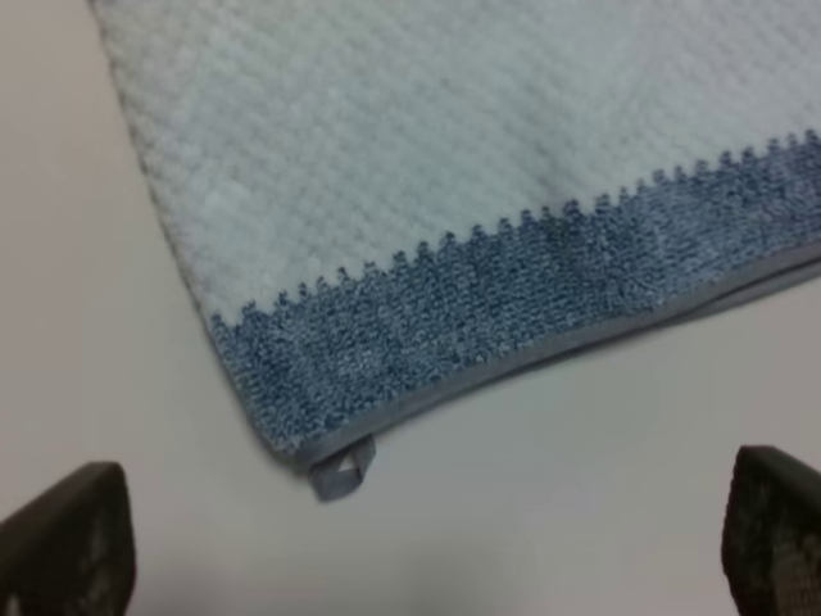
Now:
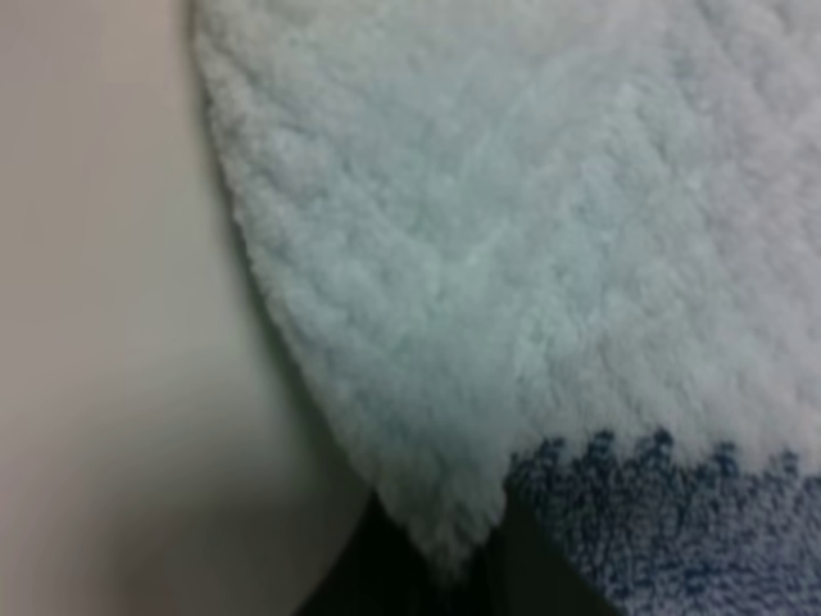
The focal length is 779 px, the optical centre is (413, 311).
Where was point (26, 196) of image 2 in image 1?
out of view
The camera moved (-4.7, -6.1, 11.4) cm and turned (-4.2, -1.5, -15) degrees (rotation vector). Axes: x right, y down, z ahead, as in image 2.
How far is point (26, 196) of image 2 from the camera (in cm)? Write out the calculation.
In image 1: out of view, so can't triangulate
Estimated depth ~ 10.9 cm
